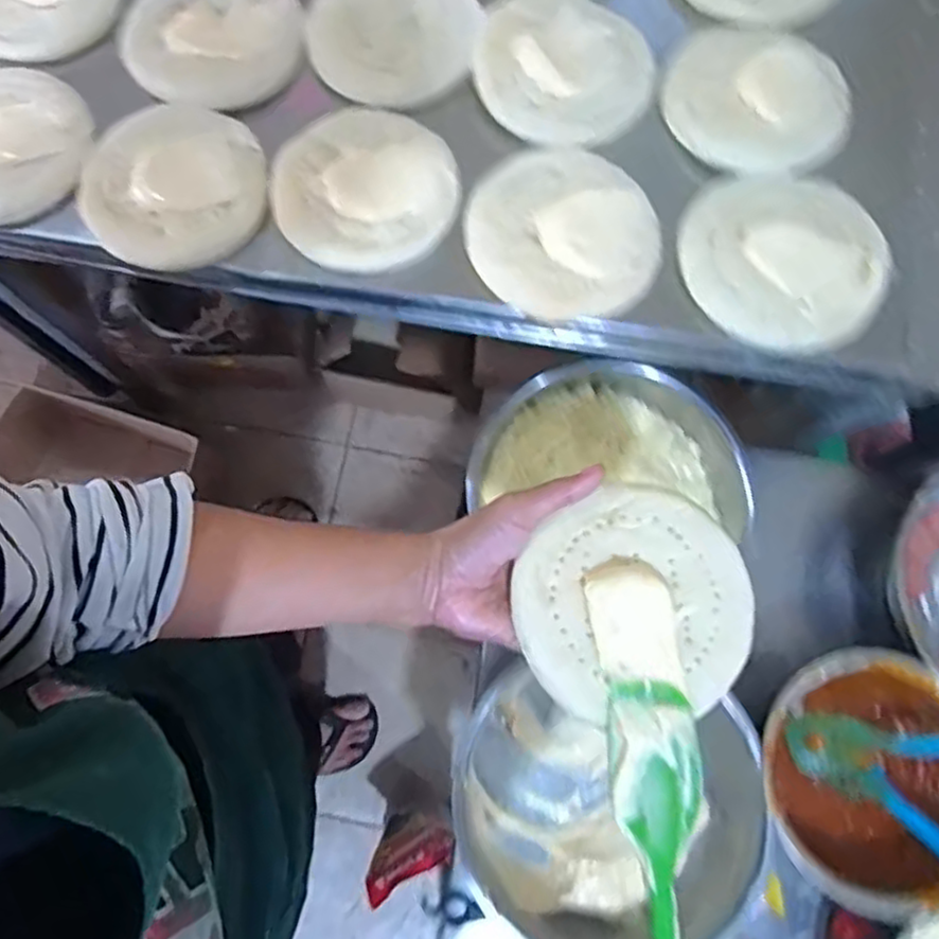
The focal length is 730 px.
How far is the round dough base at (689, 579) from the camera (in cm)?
44.4
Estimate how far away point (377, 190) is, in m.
0.567
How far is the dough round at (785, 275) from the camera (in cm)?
55.3
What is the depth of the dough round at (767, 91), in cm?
59.3
